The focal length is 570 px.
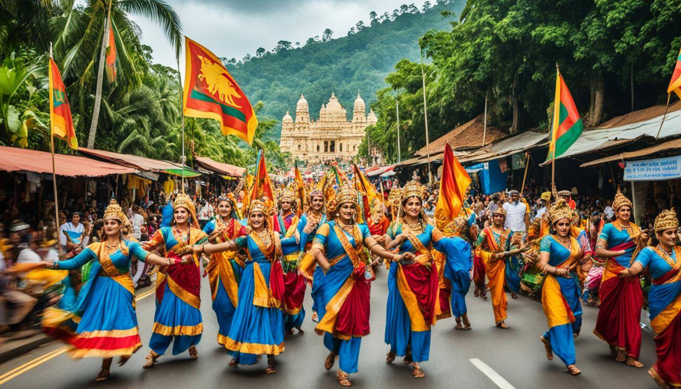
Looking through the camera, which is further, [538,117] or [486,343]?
[538,117]

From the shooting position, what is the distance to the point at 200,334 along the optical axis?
594cm

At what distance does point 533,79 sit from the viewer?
2023cm

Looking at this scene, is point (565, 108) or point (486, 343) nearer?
point (486, 343)

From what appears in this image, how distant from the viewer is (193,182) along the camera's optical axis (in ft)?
98.1

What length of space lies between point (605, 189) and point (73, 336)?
15742 mm

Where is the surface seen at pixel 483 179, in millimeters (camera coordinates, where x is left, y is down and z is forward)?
(-5177, -535, 20841)

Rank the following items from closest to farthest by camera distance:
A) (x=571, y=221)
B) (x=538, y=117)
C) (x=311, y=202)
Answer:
(x=571, y=221) → (x=311, y=202) → (x=538, y=117)

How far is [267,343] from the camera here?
5.40 meters

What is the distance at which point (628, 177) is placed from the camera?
38.8 feet

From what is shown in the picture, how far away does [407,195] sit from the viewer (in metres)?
5.78

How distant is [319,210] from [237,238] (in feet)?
10.9

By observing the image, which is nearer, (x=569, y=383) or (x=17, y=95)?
(x=569, y=383)

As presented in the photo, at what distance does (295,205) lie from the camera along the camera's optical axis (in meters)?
10.1

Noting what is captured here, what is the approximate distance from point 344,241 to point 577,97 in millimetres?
18791

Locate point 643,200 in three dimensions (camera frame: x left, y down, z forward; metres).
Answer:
(-7.10, 0.14, 13.42)

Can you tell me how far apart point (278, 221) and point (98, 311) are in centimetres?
279

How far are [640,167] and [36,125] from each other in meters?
13.4

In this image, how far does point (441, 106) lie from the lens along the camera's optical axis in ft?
102

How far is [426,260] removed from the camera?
5.54 m

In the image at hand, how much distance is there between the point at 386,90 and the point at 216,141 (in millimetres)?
15444

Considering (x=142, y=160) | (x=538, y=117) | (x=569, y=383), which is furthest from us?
(x=538, y=117)

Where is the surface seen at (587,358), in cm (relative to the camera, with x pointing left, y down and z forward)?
(-251, 167, 584)
